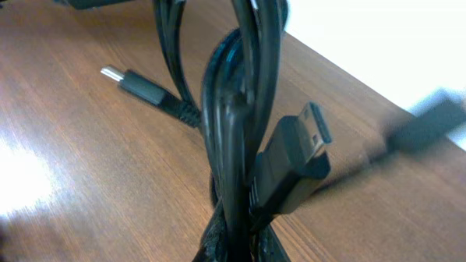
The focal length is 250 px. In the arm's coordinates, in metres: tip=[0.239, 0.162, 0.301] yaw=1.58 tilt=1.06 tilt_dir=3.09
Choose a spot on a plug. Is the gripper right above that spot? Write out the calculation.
Plug: at (291, 164)
Going straight down, the gripper lands at: (246, 232)
Offset right in the image ≈ 0.008 m
Offset up in the image ≈ 0.007 m
Image right, in the arm's axes = (cos(yaw), sin(yaw)) = (cos(1.58), sin(1.58)) = (-0.009, 1.000)
Image up, in the arm's axes = (-sin(yaw), cos(yaw)) = (-1.000, -0.009)
Move = offset right × image right + offset up × image up = 0.008 × (-0.009, 1.000) + 0.007 × (-1.000, -0.009) = (-0.007, 0.008) m
Target = tip + move = (0.239, 0.162) + (-0.007, 0.008) = (0.232, 0.170) m
Distance to move = √((-0.007)² + 0.008²) = 0.011 m
Lined up (within 0.02 m)? 0.011 < 0.02, so yes
